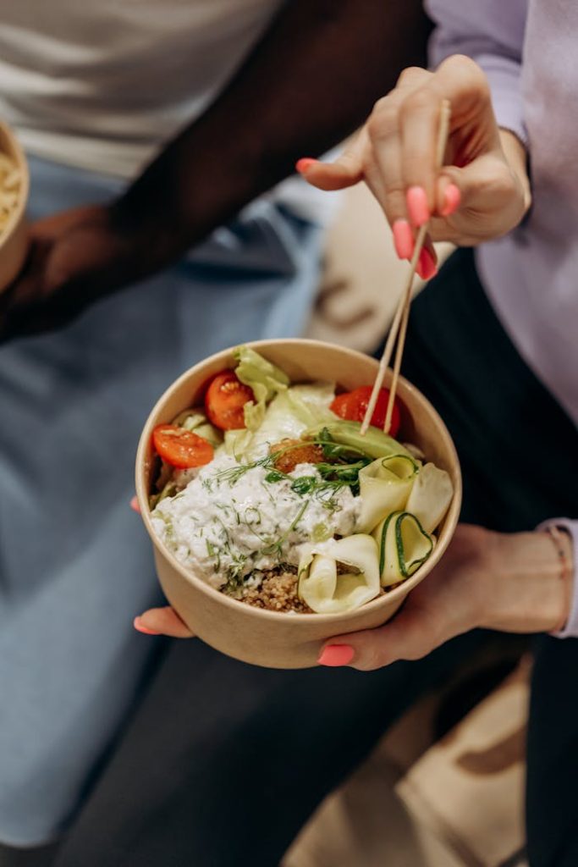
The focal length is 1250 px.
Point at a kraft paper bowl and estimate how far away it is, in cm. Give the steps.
Pixel: (272, 625)
Opposite edges: (235, 656), (349, 350)
Apparent size = √((349 - 235)² + (656 - 350)²) = 327 px
True size ≈ 15.4 cm
Depth = focal length × true size / apparent size = 1250 × 15.4 / 327 = 58.9 cm
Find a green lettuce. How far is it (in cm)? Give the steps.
Pixel: (258, 383)
Opposite edges: (254, 350), (256, 428)
Apparent size = √((256 - 254)² + (428 - 350)²) = 78 px
True size ≈ 3.8 cm
Depth = focal length × true size / apparent size = 1250 × 3.8 / 78 = 60.9 cm
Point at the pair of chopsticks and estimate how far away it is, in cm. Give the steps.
Pixel: (404, 300)
Opposite edges: (366, 433), (446, 100)
Apparent size = √((446 - 366)² + (433 - 100)²) = 342 px
True size ≈ 15.0 cm
Depth = focal length × true size / apparent size = 1250 × 15.0 / 342 = 54.8 cm
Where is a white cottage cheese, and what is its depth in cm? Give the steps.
Pixel: (249, 519)
Opposite edges: (155, 530), (358, 505)
Apparent size = √((358 - 155)² + (530 - 505)²) = 205 px
True size ≈ 9.1 cm
Depth = focal length × true size / apparent size = 1250 × 9.1 / 205 = 55.5 cm
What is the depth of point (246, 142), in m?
0.797
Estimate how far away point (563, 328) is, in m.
0.666
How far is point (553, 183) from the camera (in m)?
0.632
